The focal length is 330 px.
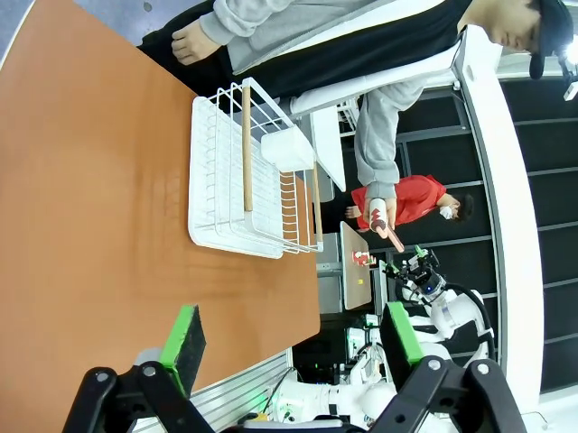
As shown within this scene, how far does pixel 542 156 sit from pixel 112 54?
3713 millimetres

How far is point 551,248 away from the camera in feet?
8.271

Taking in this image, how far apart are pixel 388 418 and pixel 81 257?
0.398 metres

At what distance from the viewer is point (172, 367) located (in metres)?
0.101

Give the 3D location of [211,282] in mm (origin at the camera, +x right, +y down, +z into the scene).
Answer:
(-149, 119, 614)

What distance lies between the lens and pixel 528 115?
9.035ft

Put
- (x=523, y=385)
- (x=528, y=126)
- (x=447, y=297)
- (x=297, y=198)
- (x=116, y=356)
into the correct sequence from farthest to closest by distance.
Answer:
1. (x=528, y=126)
2. (x=523, y=385)
3. (x=297, y=198)
4. (x=447, y=297)
5. (x=116, y=356)

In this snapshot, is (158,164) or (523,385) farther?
(523,385)

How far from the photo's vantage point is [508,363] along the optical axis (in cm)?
245.7

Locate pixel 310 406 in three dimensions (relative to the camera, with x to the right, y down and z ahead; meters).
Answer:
(0.069, 0.595, 0.936)

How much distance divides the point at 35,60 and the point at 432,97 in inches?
148.32

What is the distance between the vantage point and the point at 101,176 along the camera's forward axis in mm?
400

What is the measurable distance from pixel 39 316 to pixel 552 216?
12.217ft

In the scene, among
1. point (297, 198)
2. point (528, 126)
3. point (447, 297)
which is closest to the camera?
point (447, 297)

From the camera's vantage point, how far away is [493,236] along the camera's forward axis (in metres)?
2.854

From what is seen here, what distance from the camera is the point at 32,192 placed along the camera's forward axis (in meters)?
0.293

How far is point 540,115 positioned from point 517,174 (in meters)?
0.831

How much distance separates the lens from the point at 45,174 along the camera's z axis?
31.3 centimetres

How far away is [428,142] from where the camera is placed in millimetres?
3242

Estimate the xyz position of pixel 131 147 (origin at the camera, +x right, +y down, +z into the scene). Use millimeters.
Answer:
(-246, -115, 463)

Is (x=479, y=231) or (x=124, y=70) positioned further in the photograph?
(x=479, y=231)

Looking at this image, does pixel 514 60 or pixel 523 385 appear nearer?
pixel 523 385

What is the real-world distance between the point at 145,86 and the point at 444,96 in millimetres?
3588
